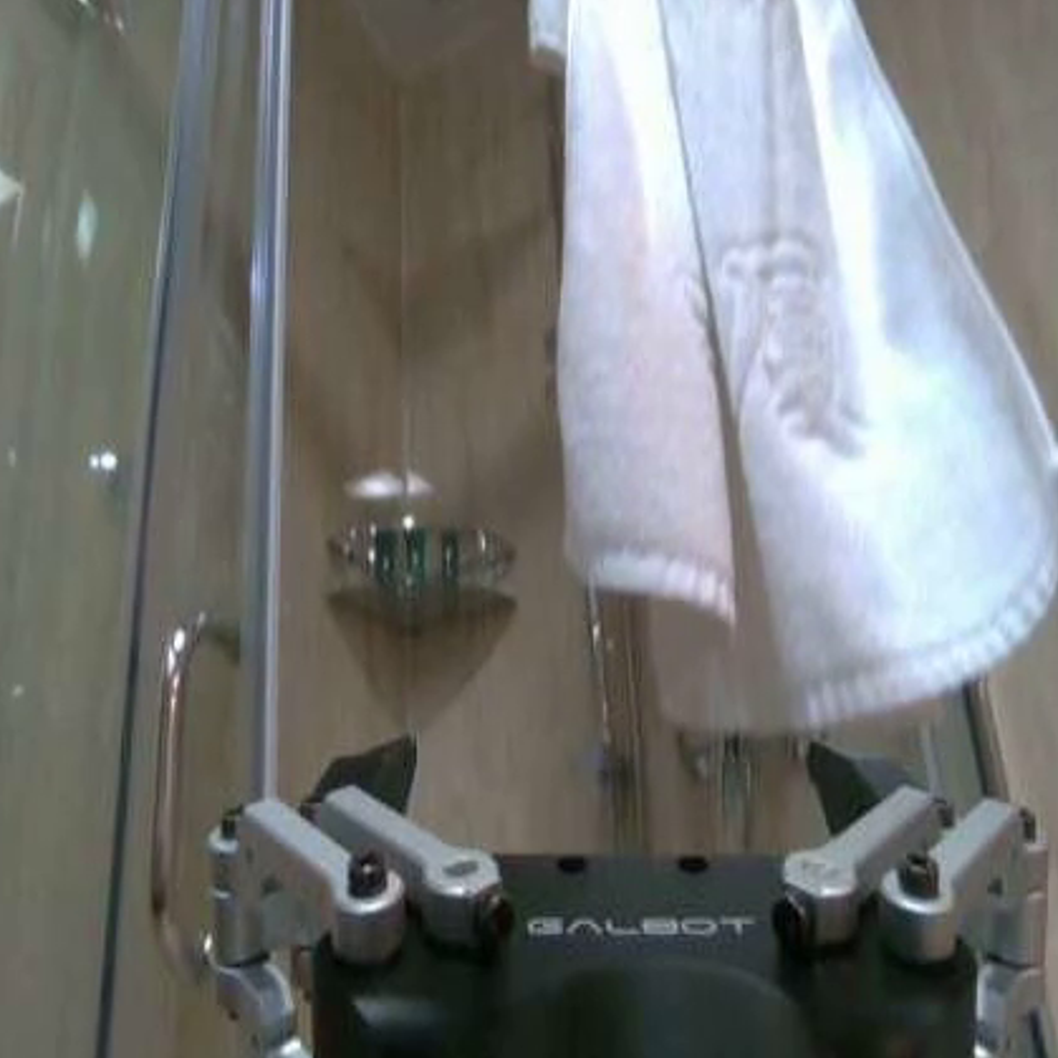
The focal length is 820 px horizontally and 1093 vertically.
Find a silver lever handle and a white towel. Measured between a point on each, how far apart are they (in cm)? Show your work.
Silver lever handle: at (185, 953), depth ≈ 42.4 cm
White towel: at (778, 304), depth ≈ 46.8 cm
Offset in the image plane ≈ 41.1 cm
Depth offset = 46.8 - 42.4 = 4.4 cm
Straight-line distance = √(offset in the image plane² + depth offset²) = √(41.1² + 4.4²) = 41.3 cm
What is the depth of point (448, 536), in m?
1.272
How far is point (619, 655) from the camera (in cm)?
118.5
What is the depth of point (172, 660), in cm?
46.0
